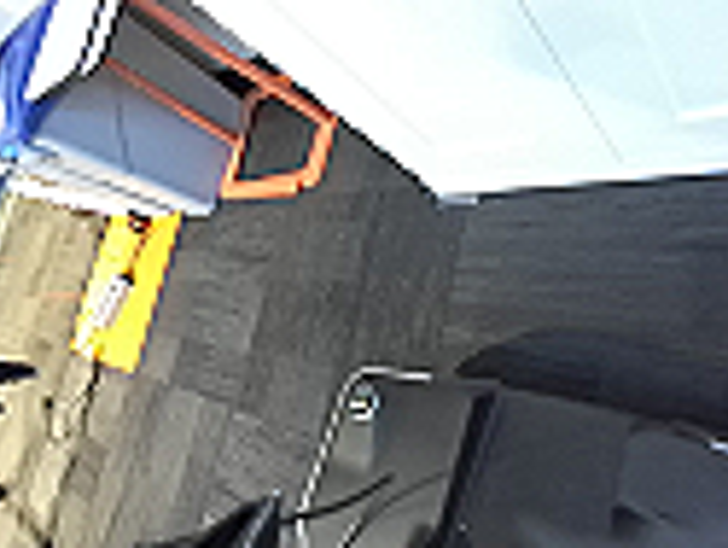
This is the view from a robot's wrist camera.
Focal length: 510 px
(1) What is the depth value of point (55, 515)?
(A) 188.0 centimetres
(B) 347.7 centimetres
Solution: A
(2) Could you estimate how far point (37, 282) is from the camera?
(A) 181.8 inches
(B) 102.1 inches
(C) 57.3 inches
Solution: B
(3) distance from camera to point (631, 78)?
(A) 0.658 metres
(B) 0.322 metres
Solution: A
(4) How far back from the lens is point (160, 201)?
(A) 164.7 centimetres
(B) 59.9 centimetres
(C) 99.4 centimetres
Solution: A
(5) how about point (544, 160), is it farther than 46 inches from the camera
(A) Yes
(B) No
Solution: B
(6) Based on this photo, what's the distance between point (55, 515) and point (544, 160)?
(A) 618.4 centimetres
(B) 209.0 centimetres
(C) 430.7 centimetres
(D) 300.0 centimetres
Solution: B
